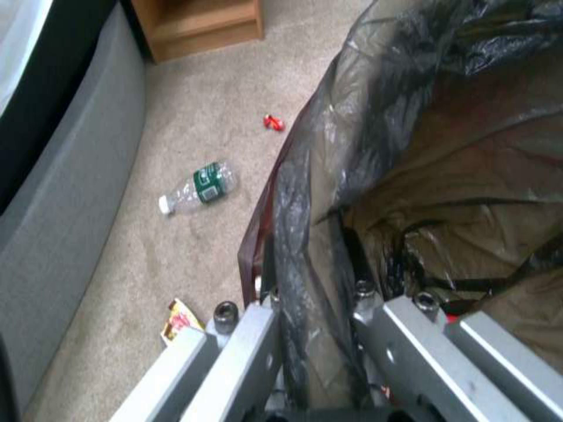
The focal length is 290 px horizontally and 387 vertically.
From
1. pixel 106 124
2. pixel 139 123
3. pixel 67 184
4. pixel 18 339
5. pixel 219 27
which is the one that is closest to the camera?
pixel 18 339

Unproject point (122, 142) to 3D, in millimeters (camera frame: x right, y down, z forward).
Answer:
(-423, -144, 769)

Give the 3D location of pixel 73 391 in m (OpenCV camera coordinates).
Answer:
(-0.404, 0.255, 0.562)

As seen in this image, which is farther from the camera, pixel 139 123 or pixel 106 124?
pixel 139 123

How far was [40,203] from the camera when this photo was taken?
51.9 cm

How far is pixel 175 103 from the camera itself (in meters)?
0.945

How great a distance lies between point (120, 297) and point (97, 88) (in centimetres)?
37.1

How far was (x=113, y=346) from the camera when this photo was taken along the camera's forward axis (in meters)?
0.594

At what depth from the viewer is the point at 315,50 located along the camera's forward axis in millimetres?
951

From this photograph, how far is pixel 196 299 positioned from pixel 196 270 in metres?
0.054

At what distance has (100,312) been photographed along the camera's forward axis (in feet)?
2.084

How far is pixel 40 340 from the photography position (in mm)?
534

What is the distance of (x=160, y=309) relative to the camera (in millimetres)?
618

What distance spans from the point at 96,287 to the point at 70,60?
15.14 inches

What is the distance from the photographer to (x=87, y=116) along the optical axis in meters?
0.641

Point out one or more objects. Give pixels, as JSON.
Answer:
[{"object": "green-labelled clear bottle", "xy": [200, 186]}]

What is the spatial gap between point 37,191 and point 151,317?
10.64 inches

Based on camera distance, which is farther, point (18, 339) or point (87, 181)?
point (87, 181)
